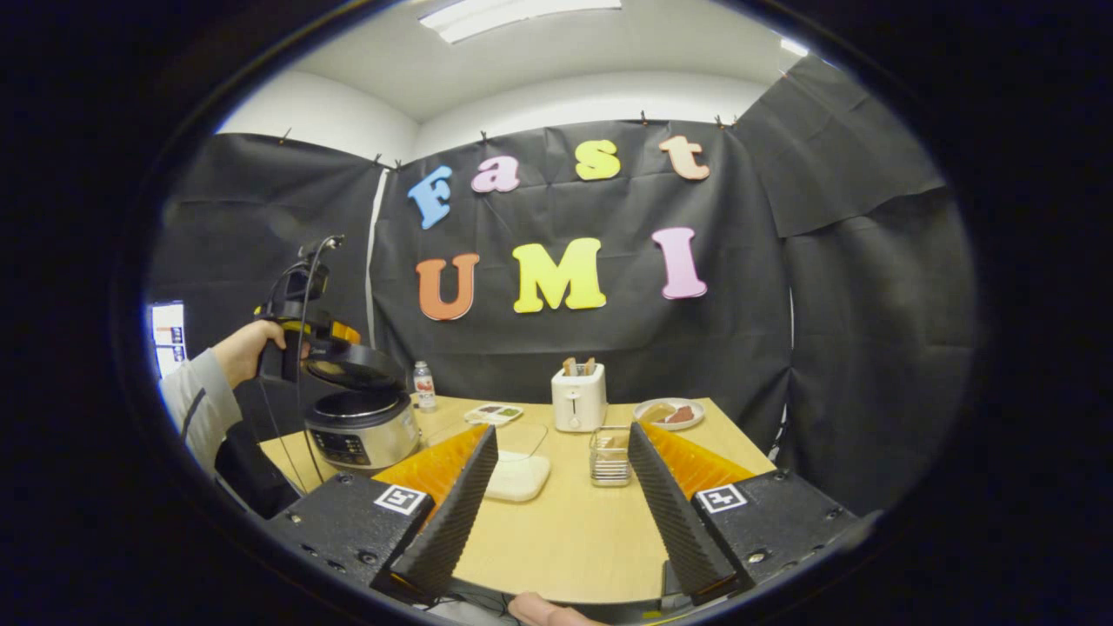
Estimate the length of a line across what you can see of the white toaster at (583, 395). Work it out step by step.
Actual size: about 13.8 cm
Opposite edges: (551, 395), (605, 395)
Apparent size = 605 - 551 = 54 px
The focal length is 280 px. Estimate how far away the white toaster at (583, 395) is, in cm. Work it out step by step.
Distance from the camera = focal length * actual size / apparent size = 280 * 13.8 / 54 = 71.6 cm
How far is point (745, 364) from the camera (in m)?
0.861
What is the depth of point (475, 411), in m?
0.838
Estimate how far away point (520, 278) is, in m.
1.090
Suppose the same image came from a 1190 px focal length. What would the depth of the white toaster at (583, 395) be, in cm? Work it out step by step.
Distance from the camera = focal length * actual size / apparent size = 1190 * 13.8 / 54 = 304.1 cm
